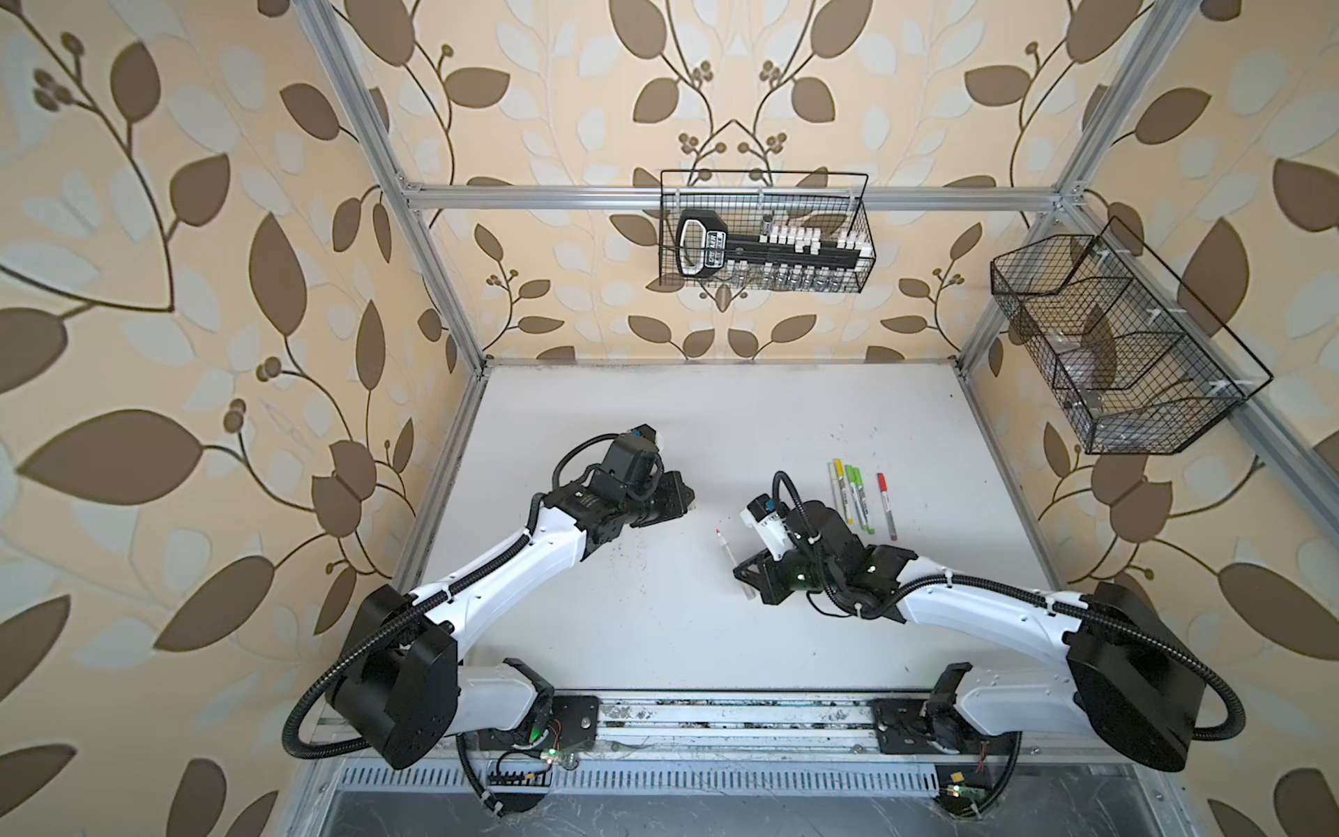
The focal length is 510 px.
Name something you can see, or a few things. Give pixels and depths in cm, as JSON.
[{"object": "red tipped white pen", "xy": [886, 501], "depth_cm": 98.3}]
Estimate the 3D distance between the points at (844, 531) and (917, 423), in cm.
57.2
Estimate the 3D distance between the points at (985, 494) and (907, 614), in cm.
54.4
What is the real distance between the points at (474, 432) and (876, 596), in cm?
88.8
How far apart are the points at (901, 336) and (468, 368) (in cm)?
105.6
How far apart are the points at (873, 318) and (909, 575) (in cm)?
73.2
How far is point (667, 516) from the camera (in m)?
0.74
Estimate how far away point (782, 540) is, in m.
0.75
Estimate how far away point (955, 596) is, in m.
0.54
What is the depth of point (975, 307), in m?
1.15
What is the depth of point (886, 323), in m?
1.19
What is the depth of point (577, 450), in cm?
80.1
